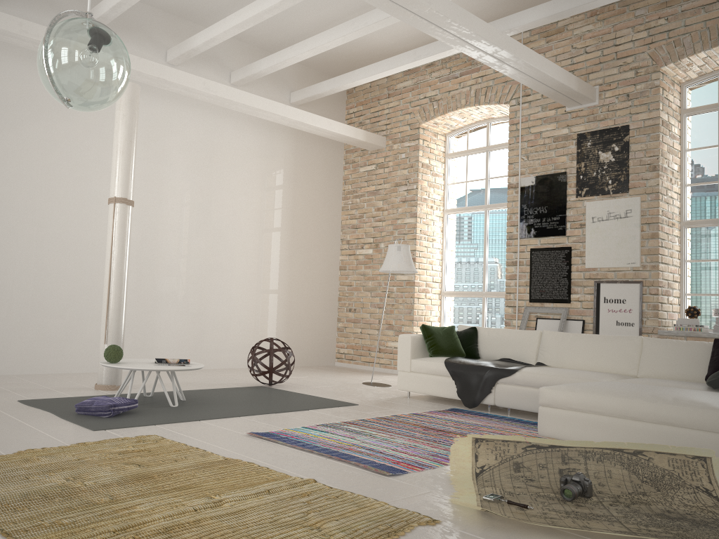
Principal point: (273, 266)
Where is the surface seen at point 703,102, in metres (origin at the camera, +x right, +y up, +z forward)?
(4.93, 1.88, 7.16)

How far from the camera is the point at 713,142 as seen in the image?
7054mm

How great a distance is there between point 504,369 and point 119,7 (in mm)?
5493

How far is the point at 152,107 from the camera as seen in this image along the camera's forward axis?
8234mm

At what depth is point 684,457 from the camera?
329cm

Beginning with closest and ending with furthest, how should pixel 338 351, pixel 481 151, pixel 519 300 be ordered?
pixel 519 300 → pixel 481 151 → pixel 338 351

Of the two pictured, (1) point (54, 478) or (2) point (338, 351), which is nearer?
(1) point (54, 478)

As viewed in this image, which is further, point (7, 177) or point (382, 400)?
point (7, 177)

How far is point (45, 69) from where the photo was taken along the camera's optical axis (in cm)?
324

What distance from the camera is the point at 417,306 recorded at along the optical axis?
9232 millimetres

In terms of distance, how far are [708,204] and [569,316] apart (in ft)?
6.32

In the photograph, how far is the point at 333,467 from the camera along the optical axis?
351 centimetres

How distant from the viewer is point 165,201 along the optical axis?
8.32 m

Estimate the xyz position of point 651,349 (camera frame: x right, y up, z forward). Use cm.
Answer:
(335, -74, 555)

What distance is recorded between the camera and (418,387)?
6.48 m

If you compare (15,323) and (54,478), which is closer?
(54,478)

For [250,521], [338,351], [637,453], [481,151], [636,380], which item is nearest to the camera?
[250,521]

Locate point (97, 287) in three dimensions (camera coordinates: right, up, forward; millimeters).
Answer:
(-2160, -259, 7682)

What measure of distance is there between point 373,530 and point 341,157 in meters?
8.55

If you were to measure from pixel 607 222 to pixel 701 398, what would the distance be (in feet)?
12.5

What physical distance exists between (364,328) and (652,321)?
4139 mm

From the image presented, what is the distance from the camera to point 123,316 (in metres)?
6.26

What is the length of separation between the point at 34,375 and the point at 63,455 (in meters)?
3.92
